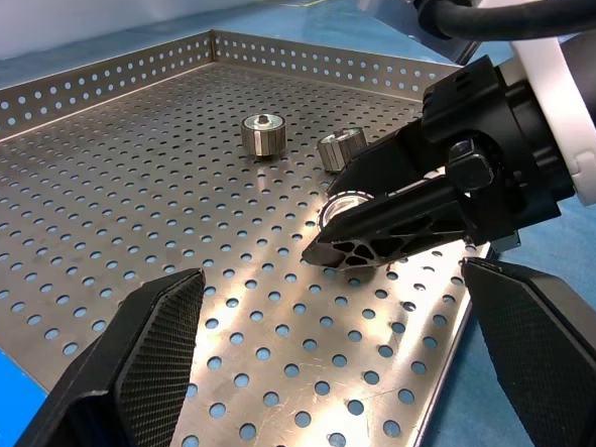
From the viewpoint of this photo, the spot at pixel x=87, y=303 is 19.2 centimeters away.
The camera sees the spot at pixel x=17, y=376 at a depth of 9.9 centimeters.
Along the optical axis, the spot at pixel x=451, y=267 is offset behind the spot at pixel x=224, y=428 by 6.4 centimeters.
Seen from the camera, the spot at pixel x=565, y=363 lies at a depth of 6.6 centimeters.
The spot at pixel x=344, y=323 is at a depth of 17.8 centimeters.
